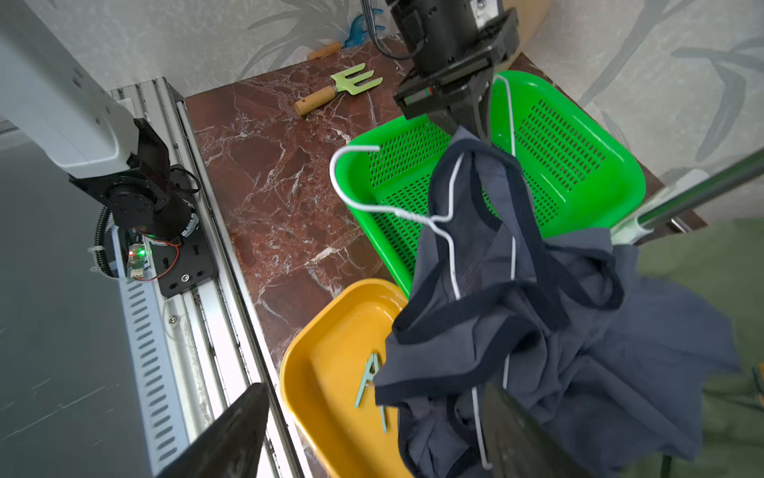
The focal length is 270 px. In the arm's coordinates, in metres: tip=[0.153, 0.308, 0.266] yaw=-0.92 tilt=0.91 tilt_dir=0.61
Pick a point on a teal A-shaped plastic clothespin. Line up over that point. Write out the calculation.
Teal A-shaped plastic clothespin: at (364, 381)
Going straight down, the gripper lands at: (364, 383)
Error right in the picture: about 0.001 m
Error up in the picture: about 0.003 m
Picture right, in the arm's axes = (cos(yaw), sin(yaw)) = (cos(-0.92), sin(-0.92)) = (0.606, -0.796)
Picture up, in the arm's axes = (-sin(yaw), cos(yaw)) = (0.796, 0.606)
Move = error right * picture right + error up * picture up = 0.001 * (0.606, -0.796) + 0.003 * (0.796, 0.606) = (0.003, 0.001) m
Goal = tip + move = (0.153, 0.308) + (0.003, 0.001) = (0.156, 0.309) m
Distance to move = sqrt(0.003^2 + 0.001^2) = 0.003 m
Lined up to begin with (within 0.02 m)? 0.003 < 0.02, so yes
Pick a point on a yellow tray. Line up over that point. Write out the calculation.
Yellow tray: at (330, 351)
Going straight down, the gripper lands at: (364, 383)
Error right in the picture: about -0.043 m
Error up in the picture: about 0.034 m
Picture right, in the arm's axes = (cos(yaw), sin(yaw)) = (cos(-0.92), sin(-0.92)) = (0.606, -0.796)
Picture up, in the arm's axes = (-sin(yaw), cos(yaw)) = (0.796, 0.606)
Move = error right * picture right + error up * picture up = -0.043 * (0.606, -0.796) + 0.034 * (0.796, 0.606) = (0.001, 0.055) m
Goal = tip + move = (0.153, 0.308) + (0.001, 0.055) = (0.154, 0.363) m
Distance to move = sqrt(0.001^2 + 0.055^2) = 0.055 m
Lined up to begin with (within 0.02 m)? 0.055 >= 0.02, so no
